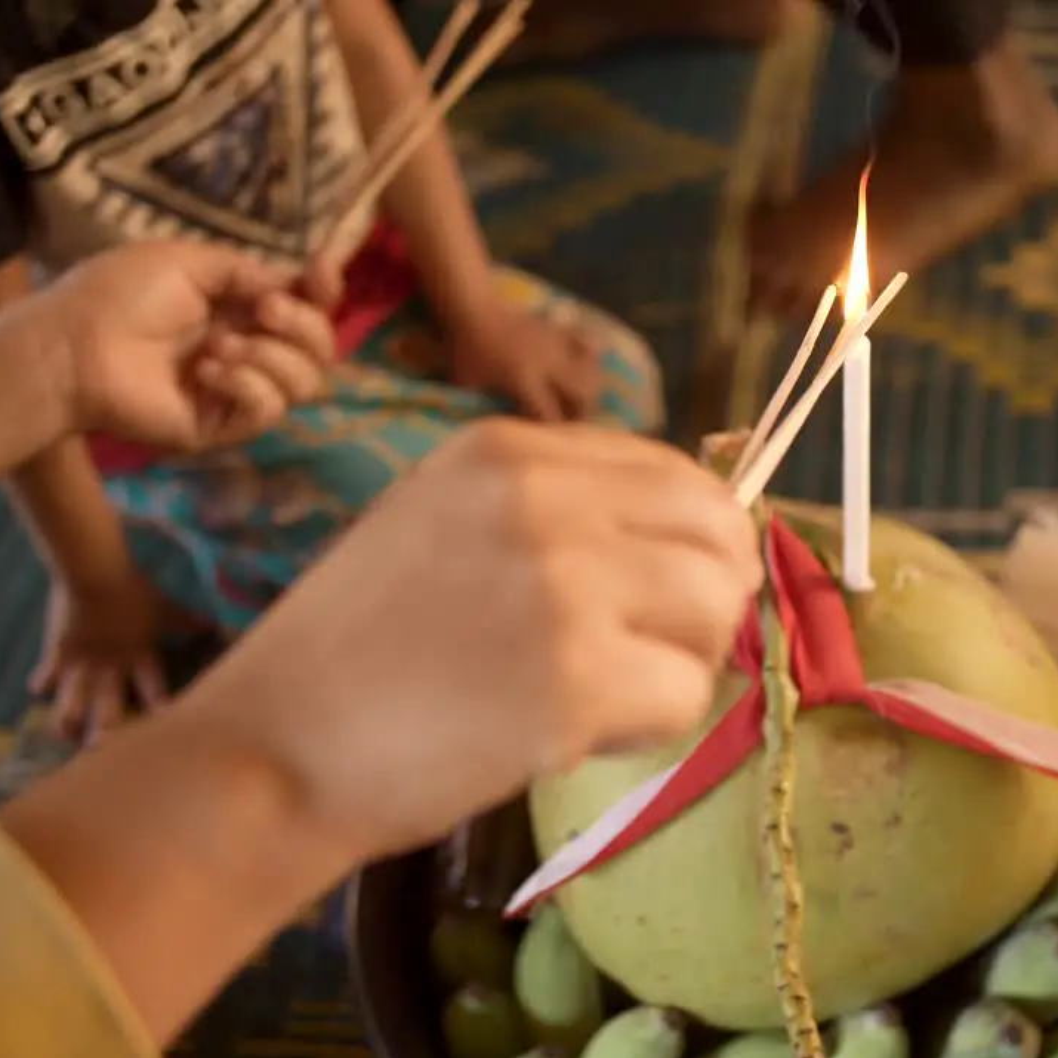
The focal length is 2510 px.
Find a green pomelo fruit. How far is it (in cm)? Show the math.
Location: (853, 814)
Opposite edges: (617, 980), (1045, 651)
Size in the image = sqrt((1045 - 617)^2 + (980 - 651)^2) = 540 px
Real size ≈ 18.7 cm
Distance = focal length * real size / size in the image = 2510 * 18.7 / 540 = 86.9 cm
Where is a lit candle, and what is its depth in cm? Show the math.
Location: (856, 416)
Opposite edges: (856, 591), (867, 173)
Size in the image = sqrt((867 - 856)^2 + (591 - 173)^2) = 418 px
Real size ≈ 12.4 cm
Distance = focal length * real size / size in the image = 2510 * 12.4 / 418 = 74.5 cm
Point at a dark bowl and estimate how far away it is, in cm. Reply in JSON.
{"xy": [420, 1002], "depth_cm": 92.6}
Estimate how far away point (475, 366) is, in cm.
135.8
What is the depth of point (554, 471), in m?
0.723
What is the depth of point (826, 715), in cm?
84.9
